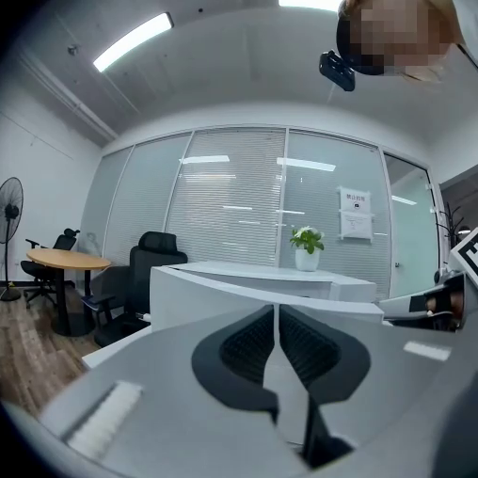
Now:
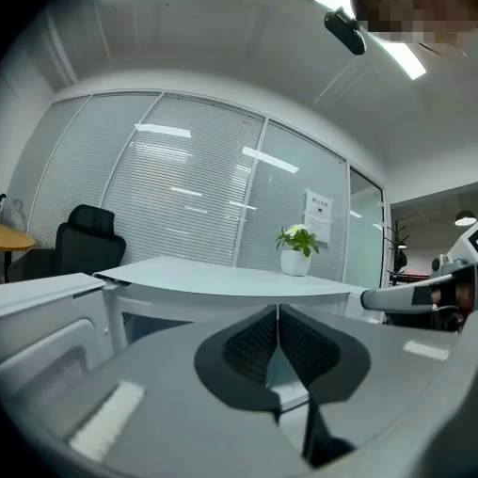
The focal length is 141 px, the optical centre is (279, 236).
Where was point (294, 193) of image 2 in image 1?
[327, 192]
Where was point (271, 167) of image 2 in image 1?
[300, 169]
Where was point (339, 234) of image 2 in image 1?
[383, 228]
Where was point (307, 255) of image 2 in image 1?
[311, 252]
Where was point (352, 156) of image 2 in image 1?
[384, 142]
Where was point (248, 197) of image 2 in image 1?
[283, 202]
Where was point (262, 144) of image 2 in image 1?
[287, 151]
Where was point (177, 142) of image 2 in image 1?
[219, 167]
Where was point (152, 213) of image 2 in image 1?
[206, 229]
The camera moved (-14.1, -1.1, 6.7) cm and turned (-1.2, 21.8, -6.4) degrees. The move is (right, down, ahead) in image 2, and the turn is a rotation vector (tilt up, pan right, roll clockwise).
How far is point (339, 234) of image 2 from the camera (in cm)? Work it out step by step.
Match in image 1: (383, 228)
Lens distortion: too large to triangulate
Estimated depth ≈ 144.7 cm
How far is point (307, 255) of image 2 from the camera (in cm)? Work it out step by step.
Match in image 1: (311, 252)
Lens distortion: small
Without the rotation = (311, 252) rotated by (1.2, -21.8, 6.4) degrees = (255, 249)
Parallax in x = 255 − 307 = -52 px
Pixels from centre = 255 − 279 = -24 px
Depth = (focal length × move right − pixels from centre × move ahead) / parallax = (141 × (-14.1) − (-24) × 6.7) / (-52) = (-1988.1 − (-160.8)) / (-52) = -1827.3 / (-52) = 35.1 cm
